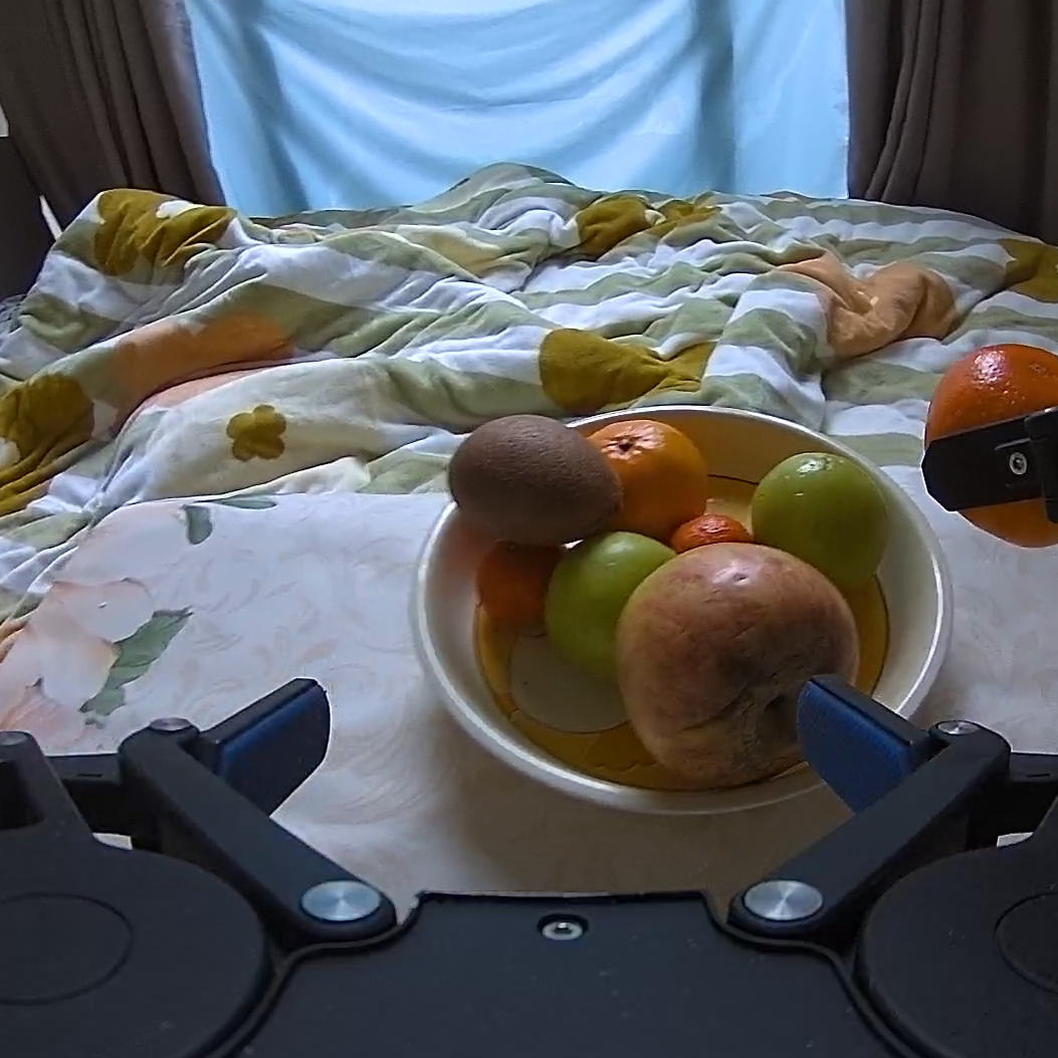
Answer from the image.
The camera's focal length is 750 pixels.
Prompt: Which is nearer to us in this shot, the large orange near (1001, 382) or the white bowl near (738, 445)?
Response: the large orange

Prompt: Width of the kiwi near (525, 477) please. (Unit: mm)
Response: 55 millimetres

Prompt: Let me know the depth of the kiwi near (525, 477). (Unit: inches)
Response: 9.8 inches

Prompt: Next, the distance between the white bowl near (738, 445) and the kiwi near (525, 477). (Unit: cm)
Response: 12.0 centimetres

